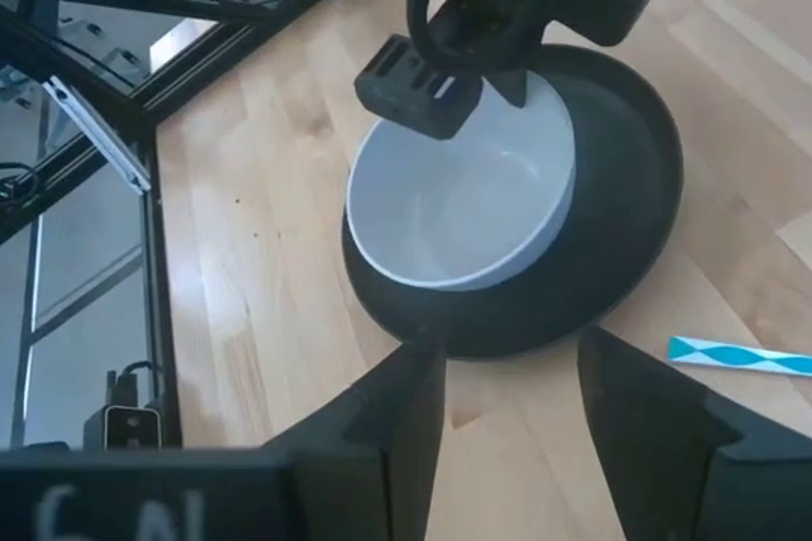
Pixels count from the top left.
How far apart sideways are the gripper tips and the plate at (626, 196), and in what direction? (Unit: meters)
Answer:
Roughly 0.091 m right for the plate at (626, 196).
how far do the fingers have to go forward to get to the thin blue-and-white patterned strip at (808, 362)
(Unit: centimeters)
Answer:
About 12.9 cm.
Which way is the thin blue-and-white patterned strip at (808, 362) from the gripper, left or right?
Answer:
Right, judging by the image.
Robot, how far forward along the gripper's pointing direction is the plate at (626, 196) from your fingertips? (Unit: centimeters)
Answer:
About 22.9 cm, forward only.
